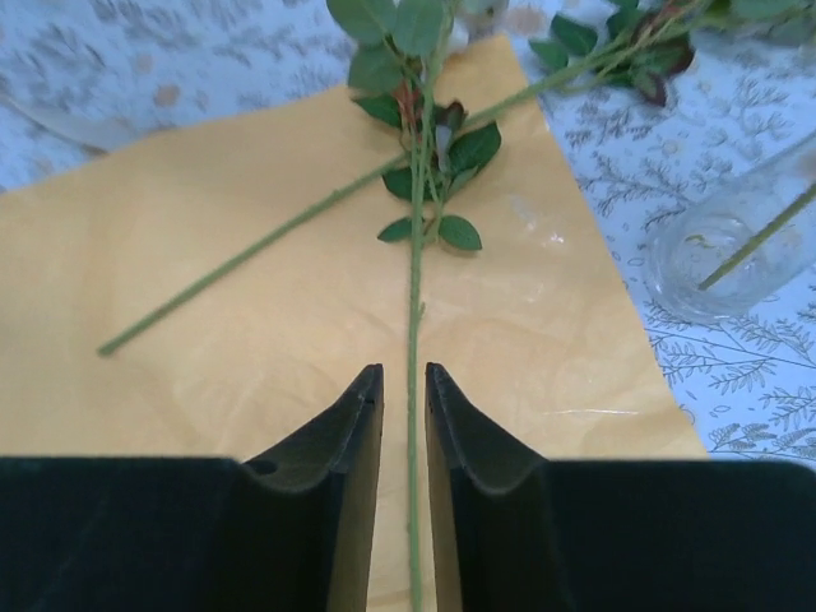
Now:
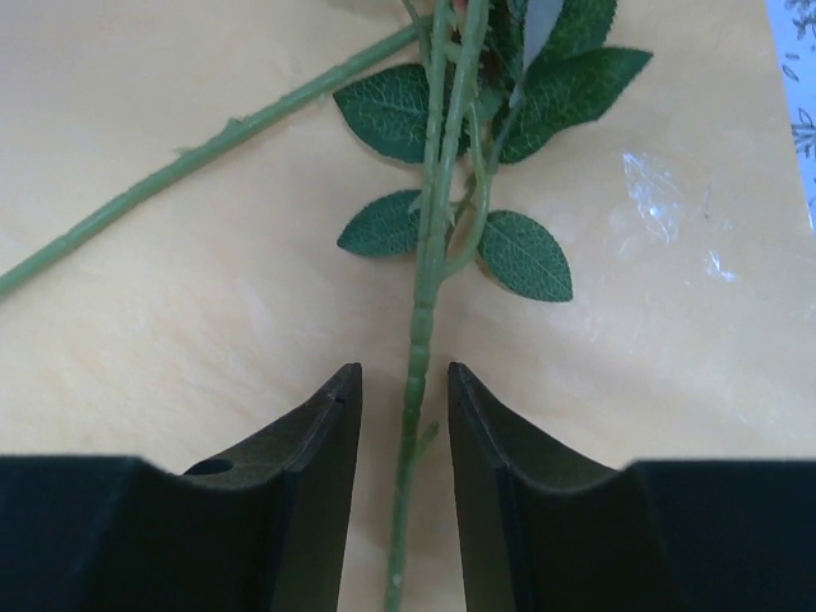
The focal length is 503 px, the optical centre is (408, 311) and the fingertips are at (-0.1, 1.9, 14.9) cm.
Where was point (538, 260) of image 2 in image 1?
[465, 232]
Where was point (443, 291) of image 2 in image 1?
[424, 256]
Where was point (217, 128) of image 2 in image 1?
[326, 194]
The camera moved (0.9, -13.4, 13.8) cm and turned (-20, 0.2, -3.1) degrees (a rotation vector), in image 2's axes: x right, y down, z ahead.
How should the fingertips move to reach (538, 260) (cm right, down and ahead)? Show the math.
In image 1: (465, 232)
Lens distortion: small
Without the rotation = (465, 232) rotated by (20, -0.2, 3.1) degrees = (480, 37)
Parallax in y = 37 − 260 = -223 px
Pixels from centre = 37 − 311 = -274 px
Depth = (focal length × move down − pixels from centre × move ahead) ÷ parallax = (503 × (-13.4) − (-274) × 13.8) ÷ (-223) = (-6740.2 − (-3781.2)) ÷ (-223) = -2959 ÷ (-223) = 13.3 cm
Right of the camera = (x − centre x) × depth ÷ focal length = (538 − 408) × 13.3 ÷ 503 = 3.4 cm
Down from the camera = (y − centre y) × depth ÷ focal length = (260 − 311) × 13.3 ÷ 503 = -1.3 cm
Offset = (right, down, depth) − fingertips = (3.4, -1.3, 13.3) − (-0.1, 1.9, 14.9) = (3.5, -3.2, -1.6) cm
Would closing now pinch that exact spot? no
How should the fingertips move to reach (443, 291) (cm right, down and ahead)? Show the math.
In image 1: (424, 256)
Lens distortion: small
Without the rotation = (424, 256) rotated by (20, -0.2, 3.1) degrees = (432, 64)
Parallax in y = 64 − 291 = -227 px
Pixels from centre = 64 − 311 = -247 px
Depth = (focal length × move down − pixels from centre × move ahead) ÷ parallax = (503 × (-13.4) − (-247) × 13.8) ÷ (-227) = (-6740.2 − (-3408.6)) ÷ (-227) = -3331.6 ÷ (-227) = 14.7 cm
Right of the camera = (x − centre x) × depth ÷ focal length = (443 − 408) × 14.7 ÷ 503 = 1.0 cm
Down from the camera = (y − centre y) × depth ÷ focal length = (291 − 311) × 14.7 ÷ 503 = -0.6 cm
Offset = (right, down, depth) − fingertips = (1.0, -0.6, 14.7) − (-0.1, 1.9, 14.9) = (1.1, -2.5, -0.2) cm
Would closing now pinch that exact spot? no
